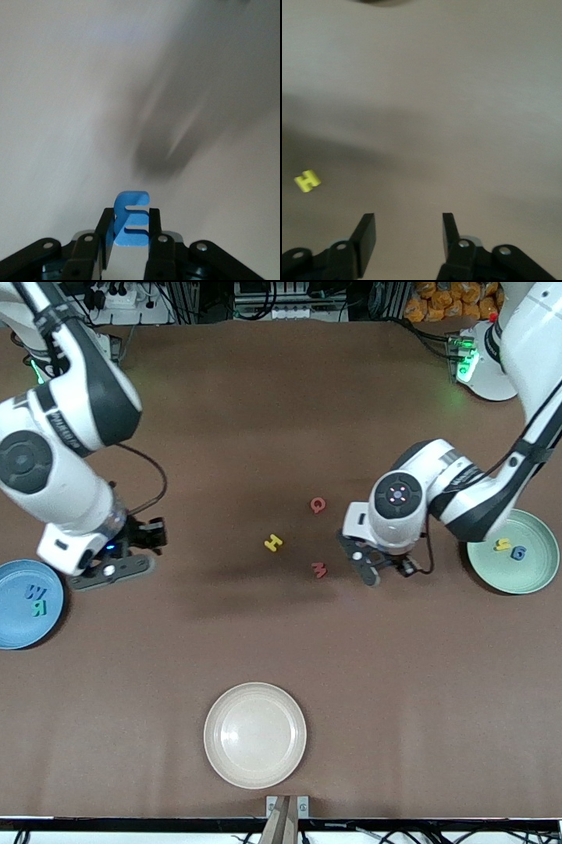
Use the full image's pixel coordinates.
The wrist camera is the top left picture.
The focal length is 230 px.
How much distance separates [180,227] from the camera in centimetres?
21.4

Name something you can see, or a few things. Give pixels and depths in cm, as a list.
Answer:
- blue m-like lowercase letter (132,217): 14.9 cm

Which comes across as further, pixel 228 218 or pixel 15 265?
pixel 228 218

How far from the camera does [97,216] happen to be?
0.693 feet

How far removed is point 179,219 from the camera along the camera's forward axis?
21.0 centimetres

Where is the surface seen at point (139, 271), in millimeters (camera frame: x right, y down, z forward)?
(0, 139, 236)

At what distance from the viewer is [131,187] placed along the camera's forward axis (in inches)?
7.85

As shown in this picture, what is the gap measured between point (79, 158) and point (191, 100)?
0.337 feet

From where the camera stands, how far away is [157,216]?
148 millimetres

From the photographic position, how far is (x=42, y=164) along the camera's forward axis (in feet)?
0.636

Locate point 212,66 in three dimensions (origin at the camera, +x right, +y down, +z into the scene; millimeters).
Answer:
(52, -53, 161)

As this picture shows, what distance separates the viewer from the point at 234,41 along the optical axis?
155mm

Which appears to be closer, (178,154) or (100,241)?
(100,241)

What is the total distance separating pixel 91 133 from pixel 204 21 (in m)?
0.115

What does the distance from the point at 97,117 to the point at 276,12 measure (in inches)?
5.66

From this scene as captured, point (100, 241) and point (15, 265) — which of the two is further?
point (100, 241)

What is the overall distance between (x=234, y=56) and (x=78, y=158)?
14.3 centimetres

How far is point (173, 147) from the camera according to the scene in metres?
0.185
